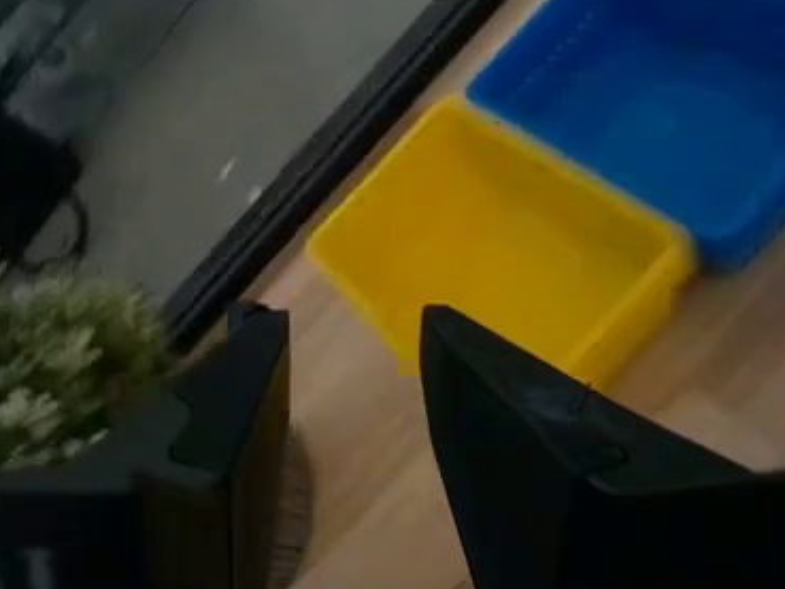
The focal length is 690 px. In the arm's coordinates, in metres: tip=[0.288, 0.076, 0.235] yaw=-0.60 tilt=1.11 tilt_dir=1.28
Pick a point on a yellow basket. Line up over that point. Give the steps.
Yellow basket: at (496, 247)
Where the gripper would land: below the picture
Error right in the picture ≈ -0.030 m
Error up in the picture ≈ 0.176 m
Picture right, in the arm's axes = (cos(yaw), sin(yaw)) = (cos(-0.60), sin(-0.60)) = (0.825, -0.565)
Picture up, in the arm's axes = (-sin(yaw), cos(yaw)) = (0.565, 0.825)
Move = error right · picture right + error up · picture up = -0.030 · (0.825, -0.565) + 0.176 · (0.565, 0.825) = (0.075, 0.162) m
Target = tip + move = (0.288, 0.076) + (0.075, 0.162) = (0.363, 0.238) m
Length of the move = √(0.075² + 0.162²) = 0.179 m
Lined up already (within 0.02 m)? 0.179 ≥ 0.02, so no
